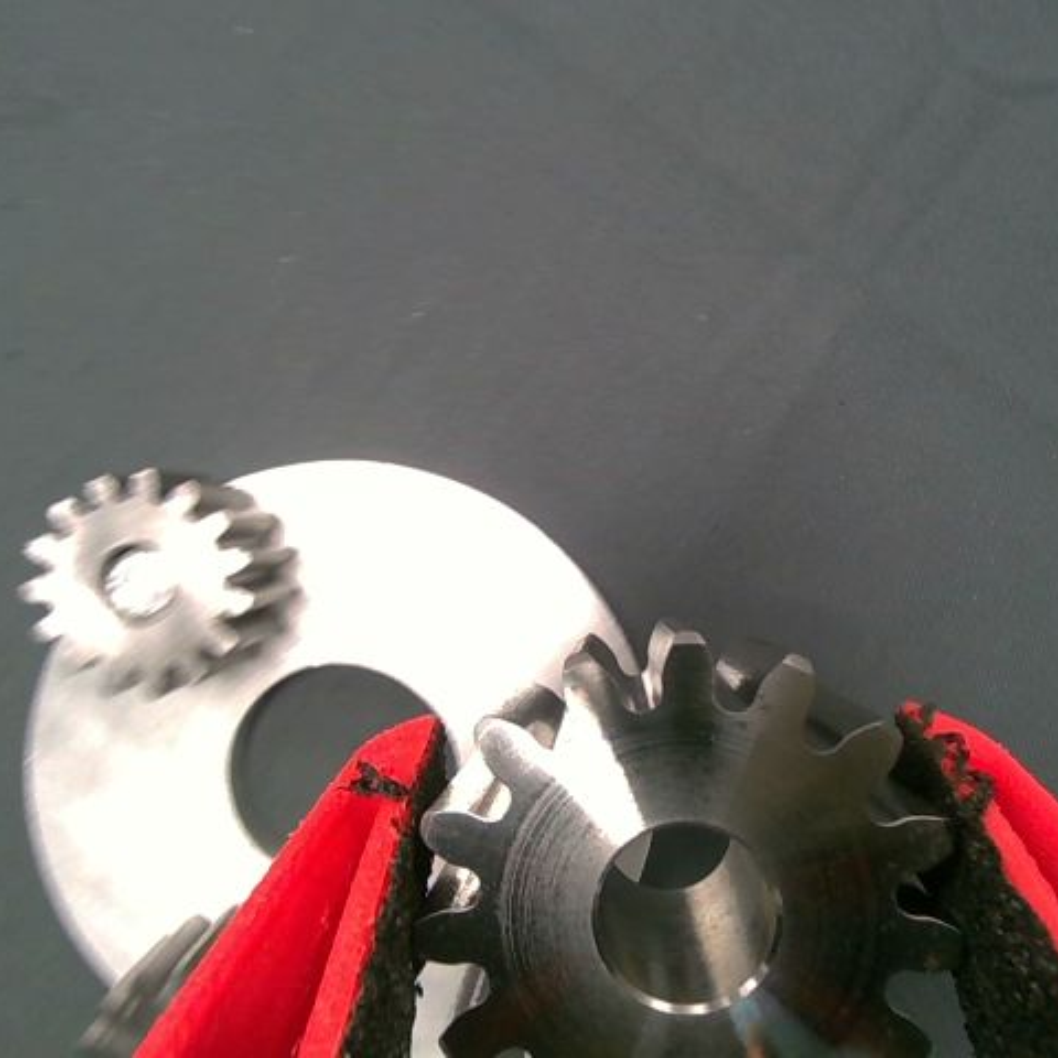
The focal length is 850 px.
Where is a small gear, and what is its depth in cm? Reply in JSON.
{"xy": [164, 578], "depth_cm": 15.9}
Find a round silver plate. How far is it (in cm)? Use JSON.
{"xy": [435, 589], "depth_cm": 18.3}
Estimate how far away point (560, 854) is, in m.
0.074
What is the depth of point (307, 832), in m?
0.073
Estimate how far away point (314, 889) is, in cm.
6.9
